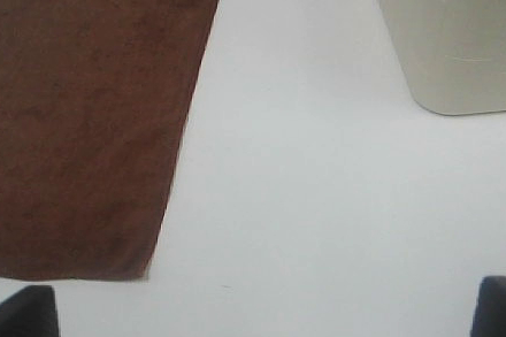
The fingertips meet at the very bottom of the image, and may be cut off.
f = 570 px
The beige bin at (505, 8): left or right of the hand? right
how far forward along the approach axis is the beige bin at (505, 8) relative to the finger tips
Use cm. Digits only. 28.8
